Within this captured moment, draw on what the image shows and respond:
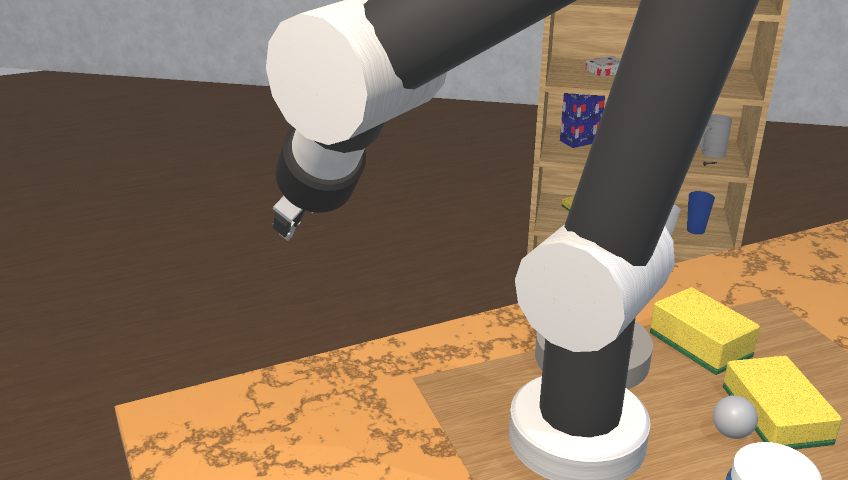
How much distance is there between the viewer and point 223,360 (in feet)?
7.839

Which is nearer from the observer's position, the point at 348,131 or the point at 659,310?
the point at 348,131

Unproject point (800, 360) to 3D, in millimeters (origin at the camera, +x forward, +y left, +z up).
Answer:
(891, -377, -121)

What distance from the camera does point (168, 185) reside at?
3365mm

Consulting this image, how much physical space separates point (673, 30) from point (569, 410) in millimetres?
322

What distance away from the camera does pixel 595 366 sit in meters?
0.701

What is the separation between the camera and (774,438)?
765mm

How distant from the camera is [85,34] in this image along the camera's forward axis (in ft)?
14.595

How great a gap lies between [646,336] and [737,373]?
0.096 m

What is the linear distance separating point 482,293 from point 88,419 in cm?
116.1

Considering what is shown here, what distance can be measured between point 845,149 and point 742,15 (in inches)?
140.23

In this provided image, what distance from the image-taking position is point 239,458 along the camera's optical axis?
761 mm

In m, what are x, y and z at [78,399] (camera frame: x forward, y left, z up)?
(2.239, 0.869, -0.401)

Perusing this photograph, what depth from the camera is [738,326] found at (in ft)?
2.870

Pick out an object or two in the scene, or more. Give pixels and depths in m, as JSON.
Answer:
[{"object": "ball", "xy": [735, 417], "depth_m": 0.767}]

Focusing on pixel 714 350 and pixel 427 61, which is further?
pixel 714 350

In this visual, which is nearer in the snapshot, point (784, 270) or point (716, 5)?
point (716, 5)

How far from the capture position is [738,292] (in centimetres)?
100.6
